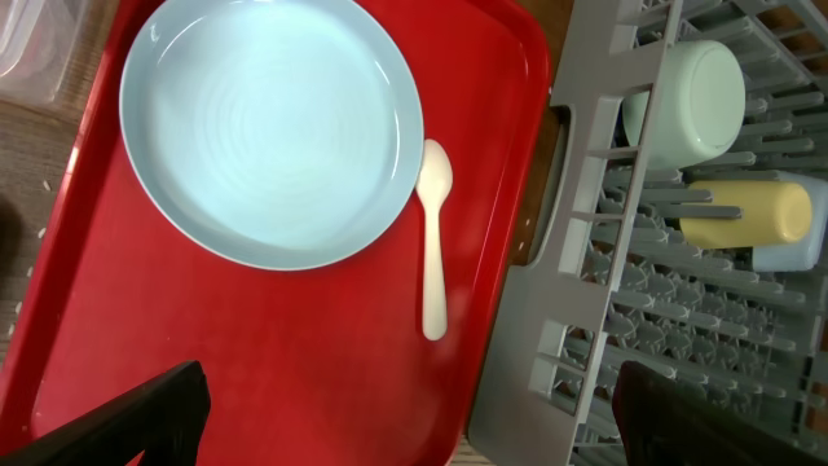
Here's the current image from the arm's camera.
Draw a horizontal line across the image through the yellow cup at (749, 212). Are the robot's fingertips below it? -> yes
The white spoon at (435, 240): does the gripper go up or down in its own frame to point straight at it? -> down
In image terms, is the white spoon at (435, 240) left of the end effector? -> no
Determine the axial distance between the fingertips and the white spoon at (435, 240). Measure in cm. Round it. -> 23 cm
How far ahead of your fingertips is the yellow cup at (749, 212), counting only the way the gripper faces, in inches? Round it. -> 11 in
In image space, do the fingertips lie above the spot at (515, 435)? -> yes
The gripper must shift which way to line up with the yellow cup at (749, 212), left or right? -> right
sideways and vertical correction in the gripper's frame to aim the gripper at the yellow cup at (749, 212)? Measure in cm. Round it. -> 31 cm right, 8 cm down
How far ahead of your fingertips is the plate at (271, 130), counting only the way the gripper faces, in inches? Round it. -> 8 in
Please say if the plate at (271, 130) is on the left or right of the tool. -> left
